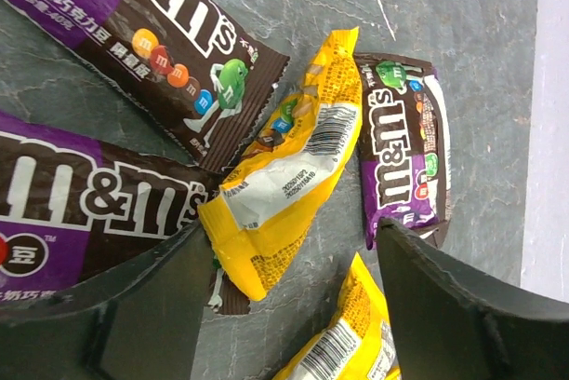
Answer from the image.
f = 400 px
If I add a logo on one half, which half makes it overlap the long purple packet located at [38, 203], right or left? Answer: Left
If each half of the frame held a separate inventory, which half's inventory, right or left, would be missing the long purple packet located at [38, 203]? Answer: Right
